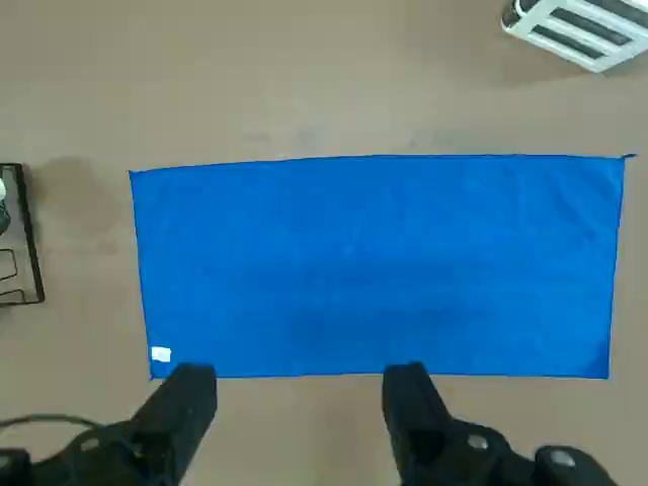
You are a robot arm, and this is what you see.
Point (289, 200) lies at roughly 598 millimeters from the camera.
By my estimate, point (620, 465) is 634 millimeters from the camera.
By my estimate, point (192, 117) is 590 millimeters from the camera.
